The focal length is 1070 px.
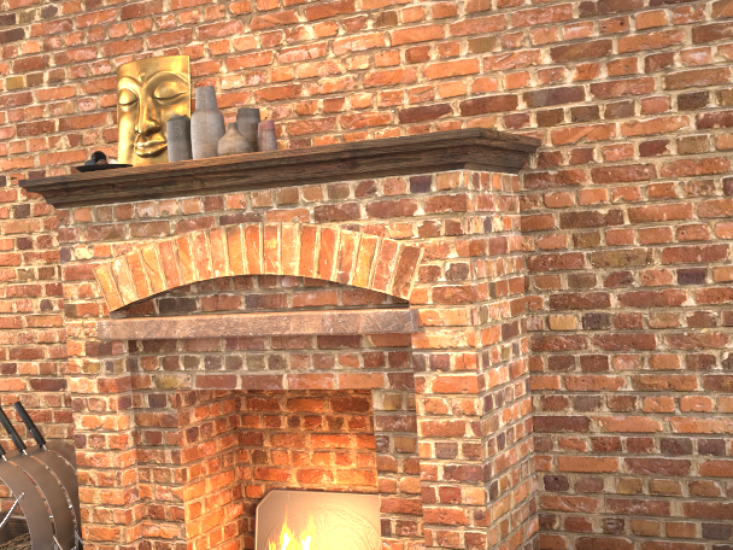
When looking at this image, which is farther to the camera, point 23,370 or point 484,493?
point 23,370

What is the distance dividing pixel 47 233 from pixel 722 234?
123 inches

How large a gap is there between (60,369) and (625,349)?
2735 mm

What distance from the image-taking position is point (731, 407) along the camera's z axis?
148 inches

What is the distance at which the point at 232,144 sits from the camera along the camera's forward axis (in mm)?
4221

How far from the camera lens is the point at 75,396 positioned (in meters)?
4.42

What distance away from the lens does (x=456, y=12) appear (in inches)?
163

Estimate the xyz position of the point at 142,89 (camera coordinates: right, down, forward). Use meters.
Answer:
(-0.98, -0.81, 4.74)

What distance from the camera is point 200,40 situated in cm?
470

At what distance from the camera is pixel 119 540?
171 inches

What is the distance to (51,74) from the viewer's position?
5.10 metres

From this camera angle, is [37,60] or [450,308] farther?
[37,60]

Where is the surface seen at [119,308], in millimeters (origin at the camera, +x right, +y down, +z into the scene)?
(-987, 133, 4304)

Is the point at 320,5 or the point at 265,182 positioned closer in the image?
the point at 265,182

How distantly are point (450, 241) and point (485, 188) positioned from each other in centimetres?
27

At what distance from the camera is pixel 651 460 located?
3.89 metres

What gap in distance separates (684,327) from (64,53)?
309cm

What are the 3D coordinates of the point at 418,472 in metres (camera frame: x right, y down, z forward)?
(0.19, 0.71, 3.83)

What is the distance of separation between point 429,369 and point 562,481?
79 cm

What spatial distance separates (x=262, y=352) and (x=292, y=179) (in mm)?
702

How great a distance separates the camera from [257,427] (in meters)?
4.63

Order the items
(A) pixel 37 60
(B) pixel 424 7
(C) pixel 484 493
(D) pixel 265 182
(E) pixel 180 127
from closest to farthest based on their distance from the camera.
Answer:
(C) pixel 484 493 < (D) pixel 265 182 < (B) pixel 424 7 < (E) pixel 180 127 < (A) pixel 37 60

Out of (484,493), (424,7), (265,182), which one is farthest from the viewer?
(424,7)
